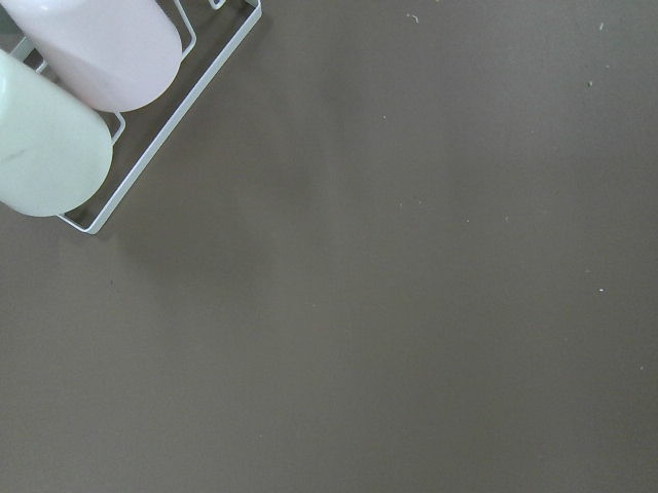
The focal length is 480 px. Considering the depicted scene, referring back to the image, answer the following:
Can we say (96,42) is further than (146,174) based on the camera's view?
No

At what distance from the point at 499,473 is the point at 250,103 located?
0.35 m

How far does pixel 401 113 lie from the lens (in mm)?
390

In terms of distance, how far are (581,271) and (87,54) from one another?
14.82 inches

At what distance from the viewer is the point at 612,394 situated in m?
0.38

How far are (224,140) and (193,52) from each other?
76mm

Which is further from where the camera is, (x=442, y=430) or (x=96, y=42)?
(x=442, y=430)

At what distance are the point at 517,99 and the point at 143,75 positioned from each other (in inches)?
11.54

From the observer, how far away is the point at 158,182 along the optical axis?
1.212ft

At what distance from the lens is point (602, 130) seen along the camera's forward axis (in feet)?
1.32

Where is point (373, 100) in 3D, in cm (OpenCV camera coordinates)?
(3.6, -12.2, 39.0)

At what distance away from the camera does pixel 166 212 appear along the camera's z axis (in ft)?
1.21

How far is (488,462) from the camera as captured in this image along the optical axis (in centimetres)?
36.6

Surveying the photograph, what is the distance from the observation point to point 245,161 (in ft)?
1.23

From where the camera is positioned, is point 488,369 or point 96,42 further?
point 488,369

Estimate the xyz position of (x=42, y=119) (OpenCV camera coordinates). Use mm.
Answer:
(-141, -64, 234)

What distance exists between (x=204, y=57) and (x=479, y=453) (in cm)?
37.8

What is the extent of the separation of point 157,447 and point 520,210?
1.096 ft

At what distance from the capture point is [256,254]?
0.37 m

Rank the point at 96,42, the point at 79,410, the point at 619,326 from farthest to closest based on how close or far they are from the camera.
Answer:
the point at 619,326, the point at 79,410, the point at 96,42

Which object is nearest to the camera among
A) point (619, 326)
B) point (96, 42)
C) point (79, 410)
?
point (96, 42)

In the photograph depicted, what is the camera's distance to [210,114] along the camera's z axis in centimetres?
37.8

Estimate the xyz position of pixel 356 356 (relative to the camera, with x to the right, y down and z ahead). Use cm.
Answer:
(2.0, 8.3, 36.7)
